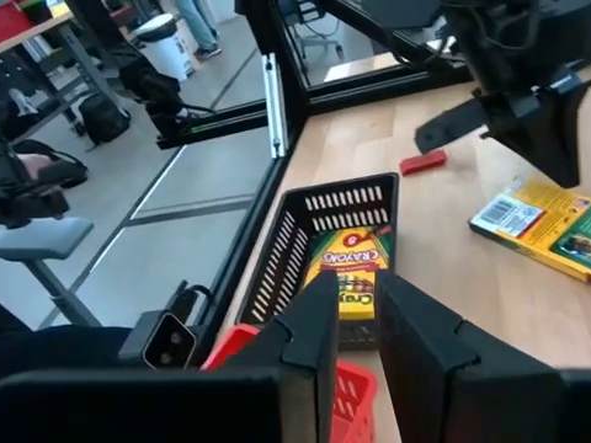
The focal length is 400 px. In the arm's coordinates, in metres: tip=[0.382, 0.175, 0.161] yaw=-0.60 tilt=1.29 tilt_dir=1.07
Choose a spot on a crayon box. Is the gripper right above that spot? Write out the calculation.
Crayon box: at (353, 263)
Going straight down, the gripper lands: below the picture
Gap right in the picture: about -0.038 m
Gap up in the picture: about 0.170 m
Picture right, in the arm's axes = (cos(yaw), sin(yaw)) = (cos(-0.60), sin(-0.60)) = (0.825, -0.565)
Picture up, in the arm's axes = (-sin(yaw), cos(yaw)) = (0.565, 0.825)
Move = gap right * picture right + gap up * picture up = -0.038 * (0.825, -0.565) + 0.170 * (0.565, 0.825) = (0.065, 0.162) m
Goal = tip + move = (0.382, 0.175) + (0.065, 0.162) = (0.447, 0.337) m
Length of the move = sqrt(0.065^2 + 0.162^2) = 0.175 m
Lined up (within 0.02 m)? 0.175 >= 0.02, so no
